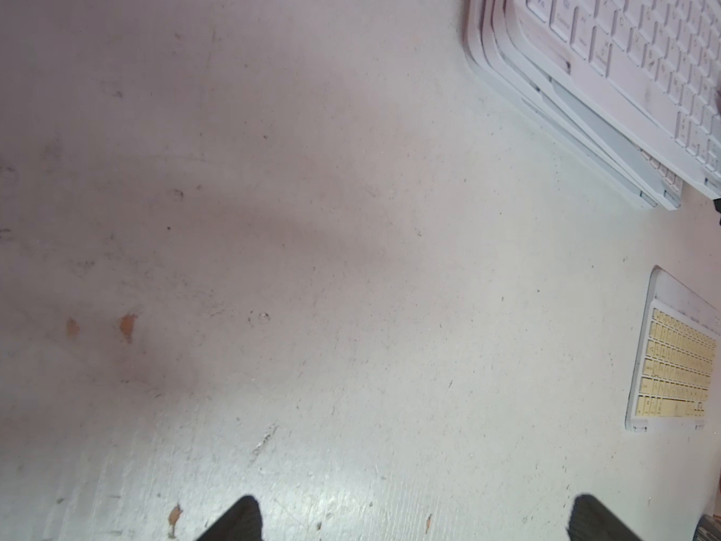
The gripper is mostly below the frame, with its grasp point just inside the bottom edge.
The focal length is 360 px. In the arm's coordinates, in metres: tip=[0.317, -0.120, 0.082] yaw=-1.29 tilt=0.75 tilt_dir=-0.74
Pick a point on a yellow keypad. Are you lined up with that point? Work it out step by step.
Yellow keypad: at (676, 367)
Where the gripper would land if it went straight down: (312, 432)
Offset right in the image ~ 0.414 m
Offset up in the image ~ -0.035 m (measured parallel to the ground, though from here the point appears above the landing spot)
Image right, in the arm's axes = (cos(yaw), sin(yaw)) = (cos(-1.29), sin(-1.29)) = (0.277, -0.961)
Image up, in the arm's axes = (-sin(yaw), cos(yaw)) = (0.961, 0.277)
Move = offset right * image right + offset up * image up = 0.414 * (0.277, -0.961) + (-0.035) * (0.961, 0.277) = (0.081, -0.408) m
Target = tip + move = (0.317, -0.120) + (0.081, -0.408) = (0.398, -0.528) m
Distance to move = sqrt(0.081**2 + (-0.408)**2) = 0.416 m
Lined up (within 0.02 m)? 0.416 >= 0.02, so no
